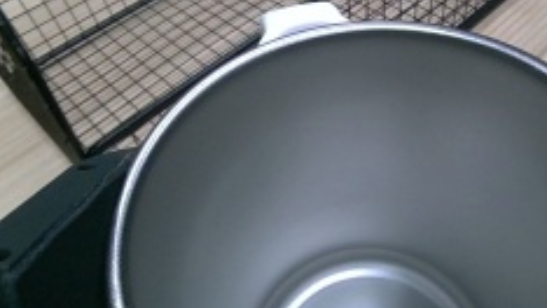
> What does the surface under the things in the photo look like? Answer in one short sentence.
It is a pale surface that looks like light wood.
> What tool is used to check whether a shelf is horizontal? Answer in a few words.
a spirit level
> Depth to the point at (188,1), please.
16.1 inches
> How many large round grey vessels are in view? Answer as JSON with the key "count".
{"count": 1}
> What is the distance between the spot at (398,241) and the point at (211,54), measured point to point?
11.0 inches
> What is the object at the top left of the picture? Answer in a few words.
a black wire mesh basket or rack
> Estimate the depth separation of the point at (148,17) relative to the spot at (398,241).
11.6 inches
